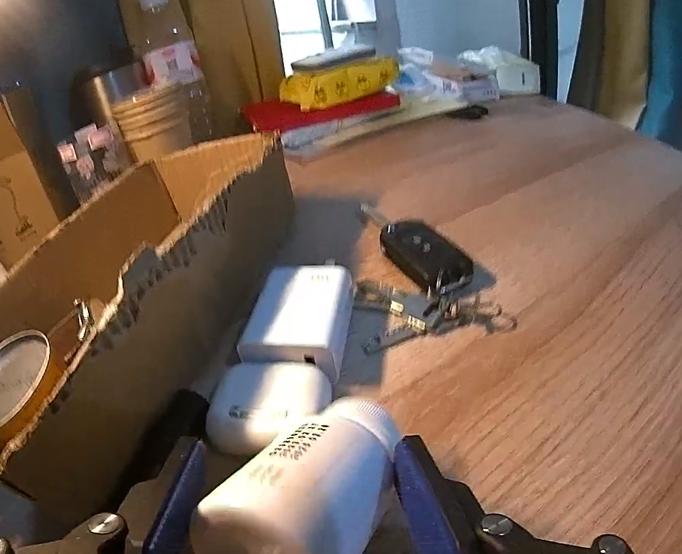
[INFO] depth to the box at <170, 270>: 16.7 cm
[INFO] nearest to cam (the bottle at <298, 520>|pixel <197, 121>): the bottle at <298, 520>
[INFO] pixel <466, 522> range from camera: 7.2 cm
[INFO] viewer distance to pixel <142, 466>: 14.7 cm
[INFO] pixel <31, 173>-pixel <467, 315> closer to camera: pixel <467, 315>
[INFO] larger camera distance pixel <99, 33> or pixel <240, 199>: pixel <99, 33>
